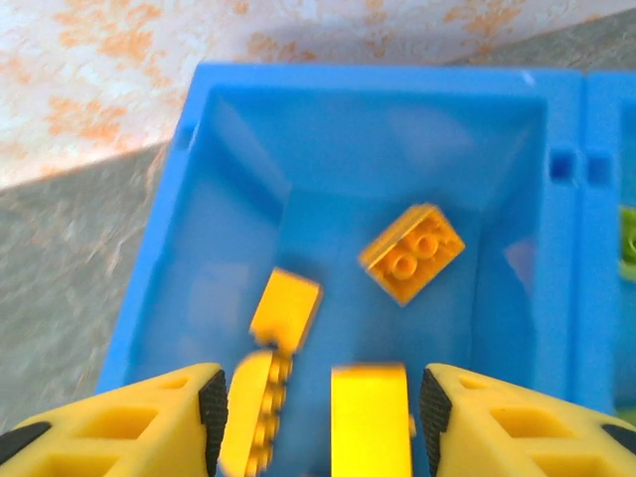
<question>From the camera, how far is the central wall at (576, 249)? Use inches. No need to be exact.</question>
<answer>Roughly 5 in.</answer>
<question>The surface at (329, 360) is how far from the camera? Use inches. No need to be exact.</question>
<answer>9 in.</answer>
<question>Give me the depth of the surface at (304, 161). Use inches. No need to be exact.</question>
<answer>Close to 9 in.</answer>
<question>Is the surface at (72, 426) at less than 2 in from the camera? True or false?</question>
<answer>False</answer>
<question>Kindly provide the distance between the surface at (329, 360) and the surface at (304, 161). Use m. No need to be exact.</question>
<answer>About 0.12 m.</answer>
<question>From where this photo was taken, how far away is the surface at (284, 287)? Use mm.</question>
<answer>231 mm.</answer>
